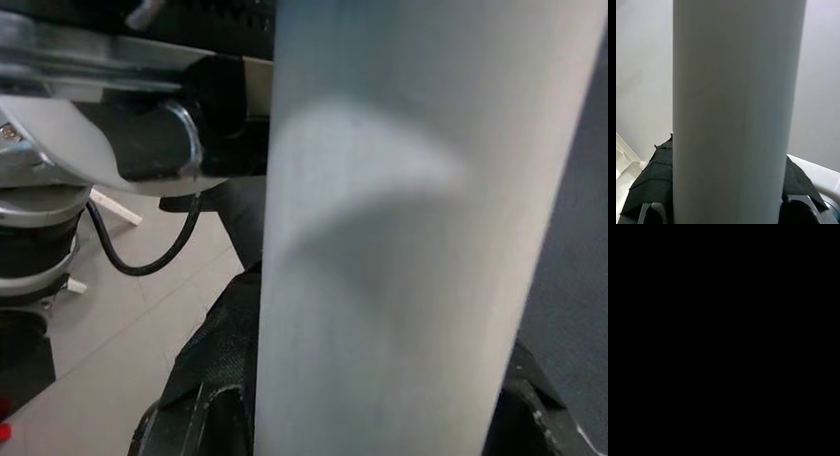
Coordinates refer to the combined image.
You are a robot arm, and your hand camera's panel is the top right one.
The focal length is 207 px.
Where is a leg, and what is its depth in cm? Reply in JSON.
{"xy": [736, 123], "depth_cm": 5.8}
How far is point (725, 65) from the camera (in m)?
0.055
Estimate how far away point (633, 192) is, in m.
0.063
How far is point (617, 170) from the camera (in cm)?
45.9
